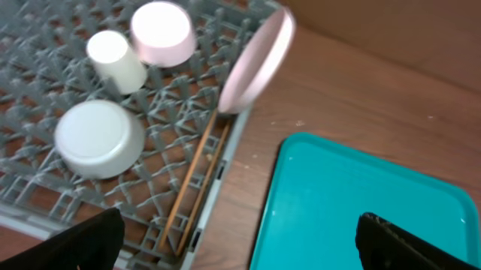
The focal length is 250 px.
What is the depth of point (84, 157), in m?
0.318
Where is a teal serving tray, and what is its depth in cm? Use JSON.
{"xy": [334, 183], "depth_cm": 46.4}
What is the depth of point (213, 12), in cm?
52.0
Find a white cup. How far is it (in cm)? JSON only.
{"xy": [99, 130], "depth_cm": 33.2}
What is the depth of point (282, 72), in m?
0.535
